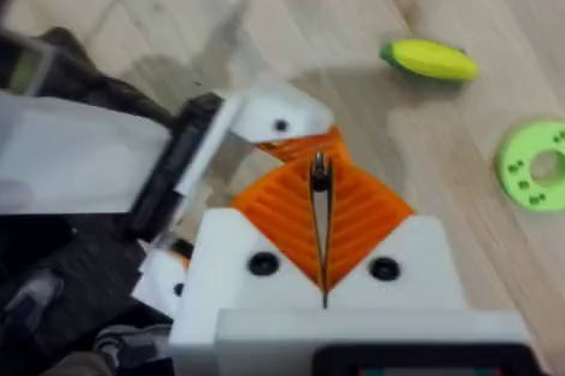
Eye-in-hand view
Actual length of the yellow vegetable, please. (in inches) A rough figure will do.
Maybe 4 inches.
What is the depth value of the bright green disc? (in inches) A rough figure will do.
The depth is 18 inches.
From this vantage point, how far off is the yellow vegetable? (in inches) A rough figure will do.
Somewhere near 16 inches.
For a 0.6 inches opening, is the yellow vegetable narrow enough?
Nope
